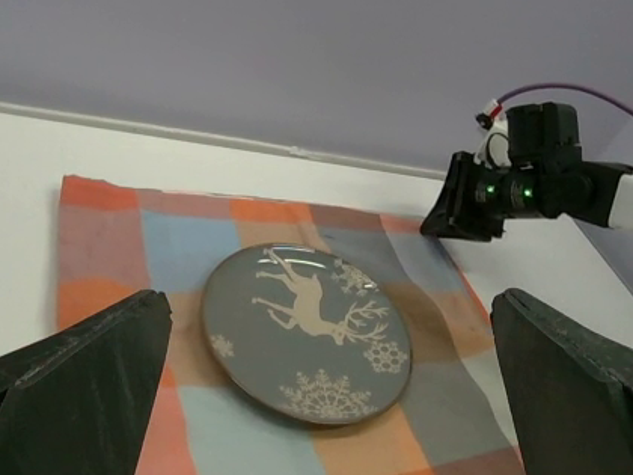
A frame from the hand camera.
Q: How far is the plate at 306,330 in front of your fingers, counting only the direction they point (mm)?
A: 206 mm.
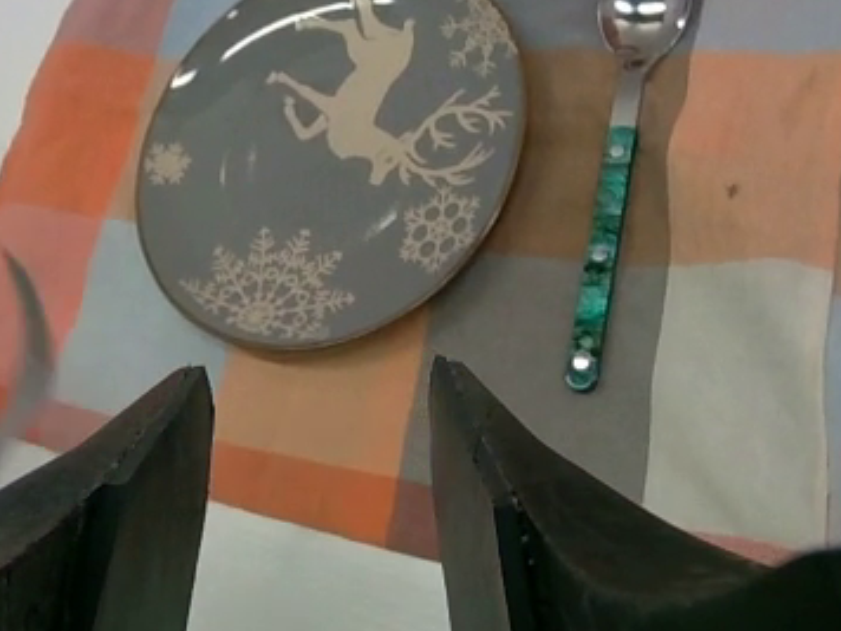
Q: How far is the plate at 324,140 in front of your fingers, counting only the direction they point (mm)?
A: 269 mm.
